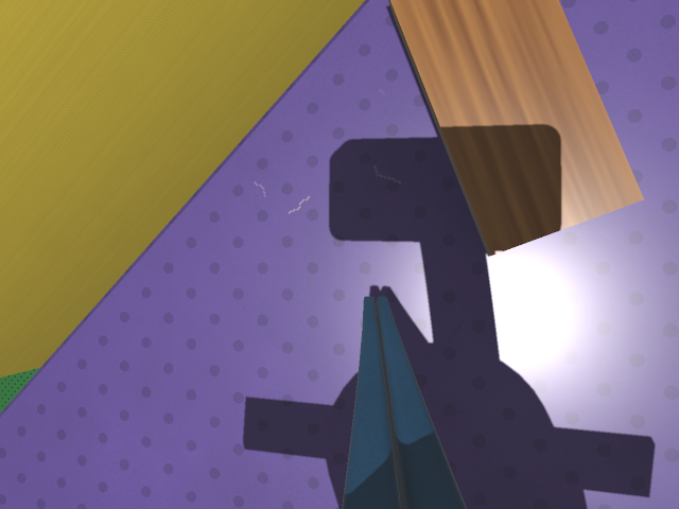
1. Identify the one closer to the camera: point 19,194 or the block at pixel 516,115.
the block at pixel 516,115
2. Distance from the block at pixel 516,115 to point 19,194 in mm?
681 millimetres
3. From this vantage point, how far off is point 71,207 in mm?
746 millimetres
4. So how far away from us is point 262,24 in this picture in mm?
754 millimetres
5. Give me the direct distance from point 123,103 to point 262,24. I need it in mm.
224 millimetres
